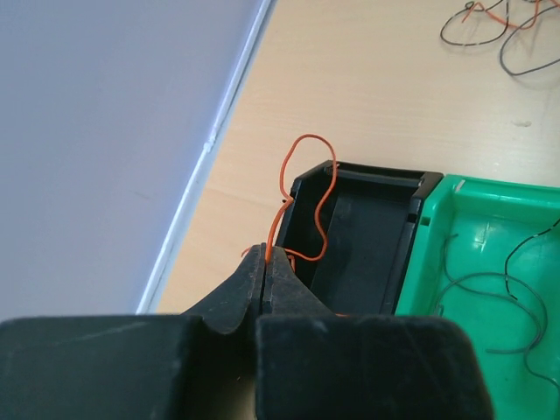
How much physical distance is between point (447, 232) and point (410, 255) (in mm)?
72

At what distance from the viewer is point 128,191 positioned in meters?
0.45

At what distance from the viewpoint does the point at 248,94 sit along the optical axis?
0.51 metres

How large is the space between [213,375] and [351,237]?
0.32 m

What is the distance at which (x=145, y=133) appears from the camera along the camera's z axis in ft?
1.48

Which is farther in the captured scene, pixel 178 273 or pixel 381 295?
pixel 178 273

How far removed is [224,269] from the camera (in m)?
0.44

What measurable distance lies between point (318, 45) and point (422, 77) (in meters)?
0.16

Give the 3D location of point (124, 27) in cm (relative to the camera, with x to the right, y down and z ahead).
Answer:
(-18.3, -21.8, 39.4)

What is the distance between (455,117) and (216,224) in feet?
1.03

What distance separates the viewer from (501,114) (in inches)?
12.65

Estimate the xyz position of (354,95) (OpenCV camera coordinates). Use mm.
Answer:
(87, -143, 411)

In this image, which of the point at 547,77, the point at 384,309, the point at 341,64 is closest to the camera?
the point at 384,309

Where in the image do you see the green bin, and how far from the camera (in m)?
[455,188], 0.286 m

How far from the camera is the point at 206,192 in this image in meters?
0.50

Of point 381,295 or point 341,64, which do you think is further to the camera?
point 341,64

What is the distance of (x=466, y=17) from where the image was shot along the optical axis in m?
0.36

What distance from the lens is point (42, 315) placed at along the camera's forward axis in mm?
402
